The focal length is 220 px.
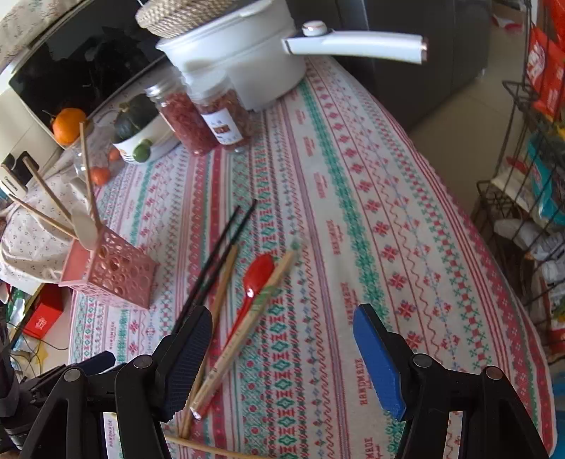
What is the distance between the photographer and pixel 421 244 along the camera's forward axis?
0.23m

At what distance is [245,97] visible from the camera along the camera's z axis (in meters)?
0.38

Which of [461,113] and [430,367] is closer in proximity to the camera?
[430,367]

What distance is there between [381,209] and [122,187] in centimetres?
46.9

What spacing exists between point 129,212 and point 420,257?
439 millimetres

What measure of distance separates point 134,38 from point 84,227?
1.678 feet

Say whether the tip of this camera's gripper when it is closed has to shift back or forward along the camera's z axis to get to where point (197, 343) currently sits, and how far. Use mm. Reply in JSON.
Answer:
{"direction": "back", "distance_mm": 35}

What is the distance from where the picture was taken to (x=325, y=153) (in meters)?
0.33

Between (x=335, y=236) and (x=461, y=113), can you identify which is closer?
(x=335, y=236)

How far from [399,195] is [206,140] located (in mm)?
301

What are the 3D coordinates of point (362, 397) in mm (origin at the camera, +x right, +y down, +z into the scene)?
(65, 133, 178)

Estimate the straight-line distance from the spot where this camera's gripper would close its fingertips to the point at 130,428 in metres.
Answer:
0.10

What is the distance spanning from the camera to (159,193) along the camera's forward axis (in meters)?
0.39

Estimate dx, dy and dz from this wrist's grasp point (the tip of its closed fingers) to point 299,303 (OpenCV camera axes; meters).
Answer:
(0.014, 0.027, 0.112)

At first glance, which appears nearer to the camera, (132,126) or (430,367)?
(430,367)

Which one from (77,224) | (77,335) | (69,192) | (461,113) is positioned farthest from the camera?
(461,113)

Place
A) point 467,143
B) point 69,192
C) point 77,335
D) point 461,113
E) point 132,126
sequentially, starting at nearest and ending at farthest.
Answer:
point 77,335 → point 132,126 → point 69,192 → point 467,143 → point 461,113

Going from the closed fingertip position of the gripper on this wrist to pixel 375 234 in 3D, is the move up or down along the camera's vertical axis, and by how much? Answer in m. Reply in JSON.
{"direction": "up", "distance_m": 0.038}

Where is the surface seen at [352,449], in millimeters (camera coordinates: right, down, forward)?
(57, 176, 154)

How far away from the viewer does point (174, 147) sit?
0.44 m

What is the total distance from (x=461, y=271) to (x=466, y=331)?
2.23 inches

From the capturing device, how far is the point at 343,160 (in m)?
0.31

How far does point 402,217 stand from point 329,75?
1.091 ft

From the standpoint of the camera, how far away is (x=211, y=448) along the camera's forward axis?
18.5cm

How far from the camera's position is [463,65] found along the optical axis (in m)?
0.62

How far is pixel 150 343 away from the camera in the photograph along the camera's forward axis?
26.6 cm

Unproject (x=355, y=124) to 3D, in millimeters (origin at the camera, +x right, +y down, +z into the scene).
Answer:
(103, -160, 335)
